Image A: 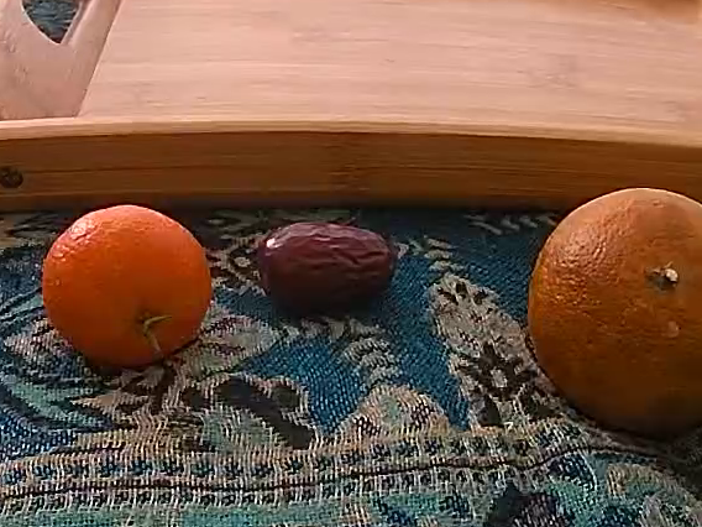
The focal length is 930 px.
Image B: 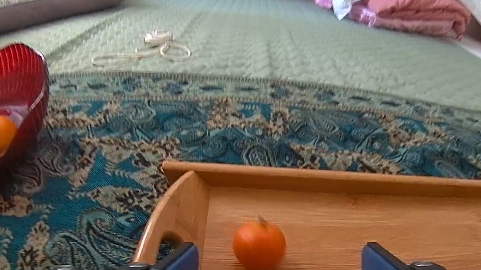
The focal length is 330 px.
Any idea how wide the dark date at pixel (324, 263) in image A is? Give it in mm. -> 21mm
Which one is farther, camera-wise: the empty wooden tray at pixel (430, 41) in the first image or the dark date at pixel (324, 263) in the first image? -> the empty wooden tray
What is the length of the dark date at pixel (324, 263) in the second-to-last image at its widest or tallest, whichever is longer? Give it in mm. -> 32mm
